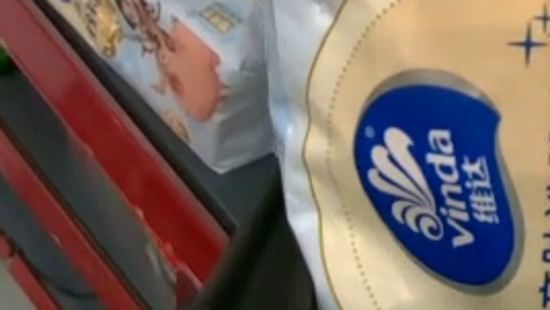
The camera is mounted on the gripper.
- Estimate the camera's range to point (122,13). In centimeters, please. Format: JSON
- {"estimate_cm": 36.4}
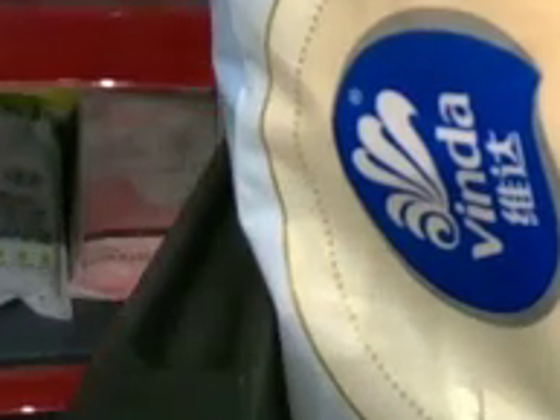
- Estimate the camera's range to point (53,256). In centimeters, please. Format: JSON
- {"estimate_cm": 77.8}
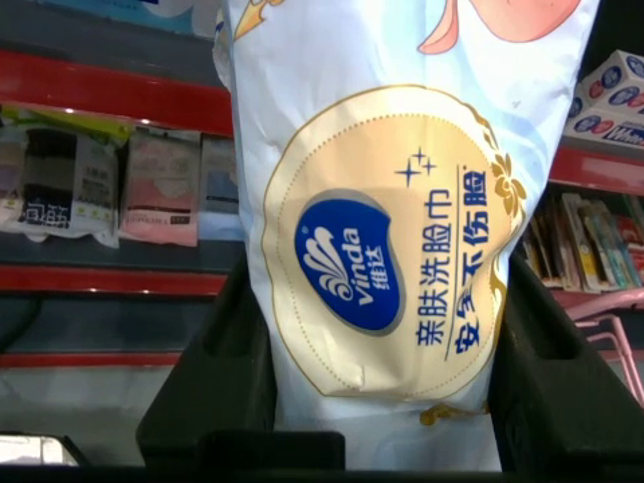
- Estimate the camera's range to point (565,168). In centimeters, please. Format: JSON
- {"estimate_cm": 46.8}
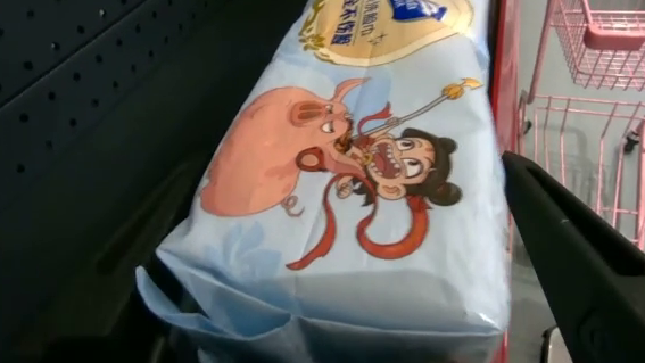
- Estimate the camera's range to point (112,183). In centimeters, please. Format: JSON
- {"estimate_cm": 25.9}
